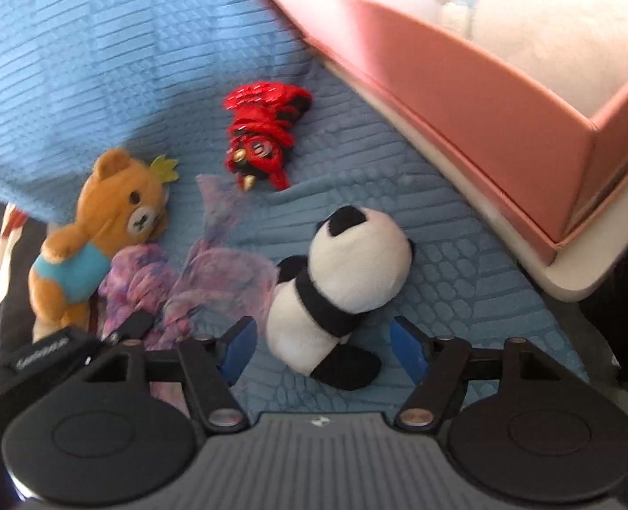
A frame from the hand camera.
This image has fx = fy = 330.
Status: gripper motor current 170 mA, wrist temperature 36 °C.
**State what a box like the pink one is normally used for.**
It is normally used for storing or holding things.

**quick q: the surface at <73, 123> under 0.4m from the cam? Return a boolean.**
true

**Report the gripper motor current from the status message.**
The gripper motor current is 170 mA.

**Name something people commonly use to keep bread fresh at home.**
A bread bin.

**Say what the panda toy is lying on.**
A blue textured cloth.

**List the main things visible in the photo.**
There is a panda plush, a brown bear plush, a shiny red and black toy, a braided purple and pink item with sheer fabric, a pink box, a blue cloth and a black gripper.

